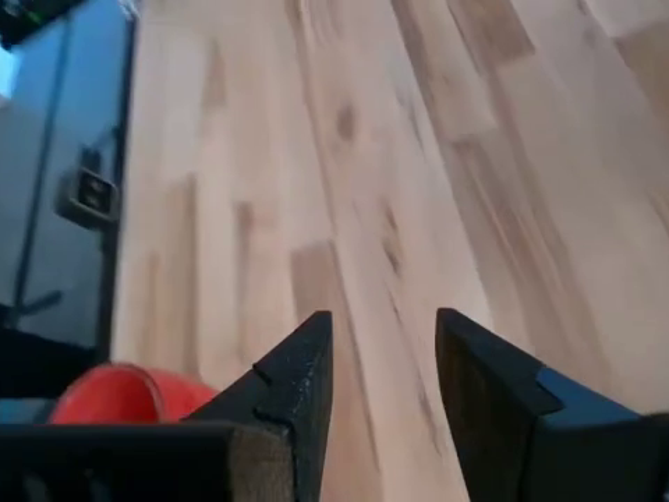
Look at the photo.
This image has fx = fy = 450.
The surface at (114,109) has a depth from the camera of 21.3 inches.
Of the surface at (176,188) and the surface at (436,81), the one sitting further away is the surface at (176,188).
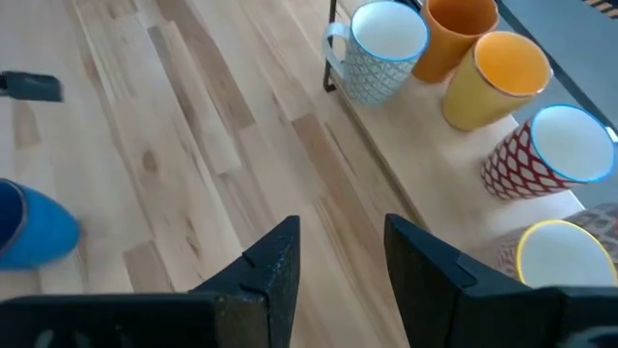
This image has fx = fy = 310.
The surface at (9,288) has a depth from the camera of 14.0 inches.
Of the surface at (556,175) and the surface at (146,175), the one sitting further away is the surface at (146,175).
